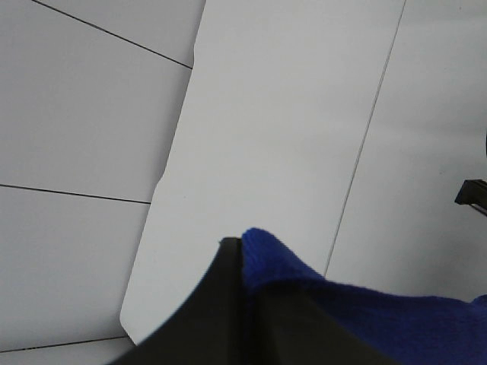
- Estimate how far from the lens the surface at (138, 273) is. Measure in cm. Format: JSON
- {"answer_cm": 103.7}
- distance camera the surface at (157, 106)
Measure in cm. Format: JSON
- {"answer_cm": 101.7}
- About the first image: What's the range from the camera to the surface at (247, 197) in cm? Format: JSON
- {"answer_cm": 76.9}
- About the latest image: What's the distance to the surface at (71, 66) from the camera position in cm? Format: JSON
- {"answer_cm": 86.7}
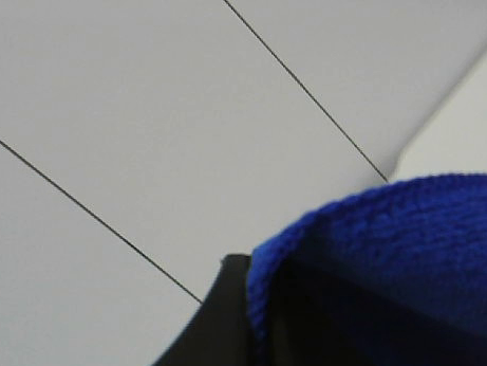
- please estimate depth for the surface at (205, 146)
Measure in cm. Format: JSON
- {"answer_cm": 88.2}
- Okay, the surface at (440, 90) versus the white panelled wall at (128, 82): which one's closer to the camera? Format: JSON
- {"answer": "white panelled wall at (128, 82)"}
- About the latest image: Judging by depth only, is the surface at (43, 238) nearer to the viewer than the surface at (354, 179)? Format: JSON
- {"answer": true}
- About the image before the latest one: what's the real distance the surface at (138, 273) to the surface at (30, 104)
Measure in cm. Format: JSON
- {"answer_cm": 51.1}
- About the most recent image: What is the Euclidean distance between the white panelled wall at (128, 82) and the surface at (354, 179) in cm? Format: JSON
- {"answer_cm": 45.5}
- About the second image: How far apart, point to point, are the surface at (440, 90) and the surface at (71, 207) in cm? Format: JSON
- {"answer_cm": 71.6}
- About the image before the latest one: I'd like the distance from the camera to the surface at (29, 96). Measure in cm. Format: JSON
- {"answer_cm": 82.4}
